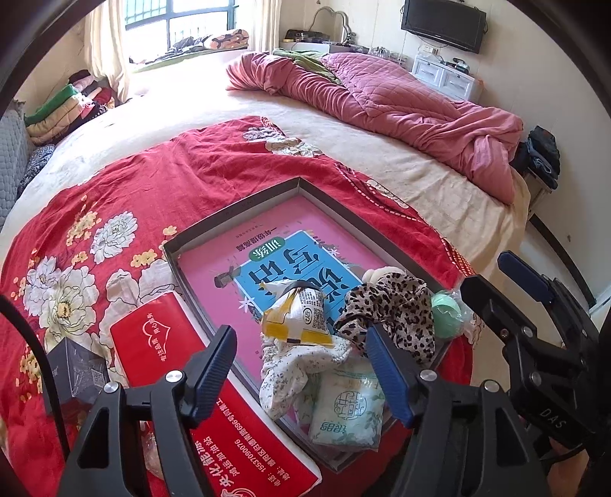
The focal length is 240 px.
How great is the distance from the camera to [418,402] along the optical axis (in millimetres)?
65

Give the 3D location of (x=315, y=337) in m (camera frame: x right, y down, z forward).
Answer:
(0.009, 0.049, 0.160)

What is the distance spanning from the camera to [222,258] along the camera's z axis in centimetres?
28.1

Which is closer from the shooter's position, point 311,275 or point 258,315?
point 258,315

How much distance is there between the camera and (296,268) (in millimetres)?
282

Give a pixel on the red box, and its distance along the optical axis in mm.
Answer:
(160, 340), 140 mm

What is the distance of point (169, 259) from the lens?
0.25m

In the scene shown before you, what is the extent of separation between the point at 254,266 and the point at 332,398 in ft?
0.59

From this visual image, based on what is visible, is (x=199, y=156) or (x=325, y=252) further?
(x=199, y=156)

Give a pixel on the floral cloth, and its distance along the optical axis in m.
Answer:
[294,367], 0.140 m

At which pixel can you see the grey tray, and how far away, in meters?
(229, 210), 0.301 meters

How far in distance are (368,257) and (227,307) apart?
0.19 m

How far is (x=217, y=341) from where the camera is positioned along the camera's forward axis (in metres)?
0.10

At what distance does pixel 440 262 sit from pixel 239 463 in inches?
13.21

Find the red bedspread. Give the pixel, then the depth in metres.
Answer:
[191, 161], 0.417 metres

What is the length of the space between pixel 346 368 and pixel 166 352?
138mm

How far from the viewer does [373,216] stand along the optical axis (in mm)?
341

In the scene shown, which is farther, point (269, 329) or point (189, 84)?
point (189, 84)

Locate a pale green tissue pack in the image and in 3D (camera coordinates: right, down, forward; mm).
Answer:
(344,409), at (31, 108, 153)

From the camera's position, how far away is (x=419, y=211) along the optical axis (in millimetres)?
371

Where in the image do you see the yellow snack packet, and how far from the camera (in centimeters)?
[298, 317], 16.3 centimeters

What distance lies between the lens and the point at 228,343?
10.7 centimetres

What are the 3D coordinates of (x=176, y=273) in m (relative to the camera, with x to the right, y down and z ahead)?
(-0.146, 0.007, 0.242)
